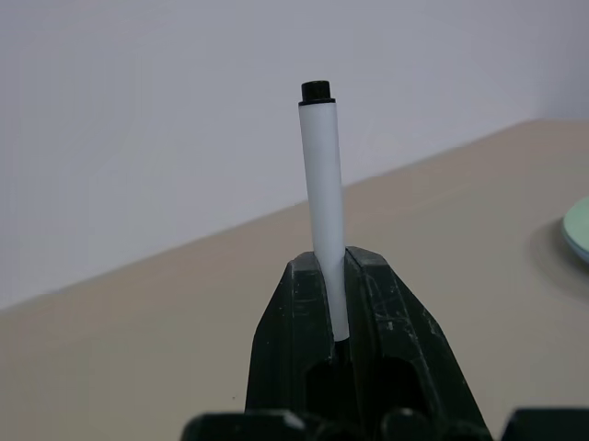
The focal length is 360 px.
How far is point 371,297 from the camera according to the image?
7.0cm

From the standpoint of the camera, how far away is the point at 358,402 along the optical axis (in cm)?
7.1

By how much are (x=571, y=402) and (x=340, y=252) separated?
0.782ft

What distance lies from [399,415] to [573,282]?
349mm

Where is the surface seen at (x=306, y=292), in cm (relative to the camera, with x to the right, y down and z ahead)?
(0.2, 1.4, 7.3)

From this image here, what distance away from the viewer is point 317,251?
9.1 cm

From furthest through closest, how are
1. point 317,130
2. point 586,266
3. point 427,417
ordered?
1. point 586,266
2. point 317,130
3. point 427,417

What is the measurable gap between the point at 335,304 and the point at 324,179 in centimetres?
3.1

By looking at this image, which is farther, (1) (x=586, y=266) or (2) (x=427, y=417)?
(1) (x=586, y=266)

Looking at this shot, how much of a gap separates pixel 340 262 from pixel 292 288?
21 mm

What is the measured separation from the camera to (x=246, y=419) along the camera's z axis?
0.153ft

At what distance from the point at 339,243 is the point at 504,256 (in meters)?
0.350

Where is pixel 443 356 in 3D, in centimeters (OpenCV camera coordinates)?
(2.5, 2.3, 6.1)

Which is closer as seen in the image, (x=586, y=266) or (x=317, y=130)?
(x=317, y=130)

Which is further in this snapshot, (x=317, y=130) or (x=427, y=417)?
(x=317, y=130)

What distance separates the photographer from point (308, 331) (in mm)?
64

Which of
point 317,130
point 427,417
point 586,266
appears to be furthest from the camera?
point 586,266

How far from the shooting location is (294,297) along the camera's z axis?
0.072m

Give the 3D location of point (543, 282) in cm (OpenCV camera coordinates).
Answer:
(22.7, 5.5, 32.5)

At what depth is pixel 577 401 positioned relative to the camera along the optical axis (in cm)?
22.6

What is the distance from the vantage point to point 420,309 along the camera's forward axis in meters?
0.069

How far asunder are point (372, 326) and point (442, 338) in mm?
12

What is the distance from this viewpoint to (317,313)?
0.068 m
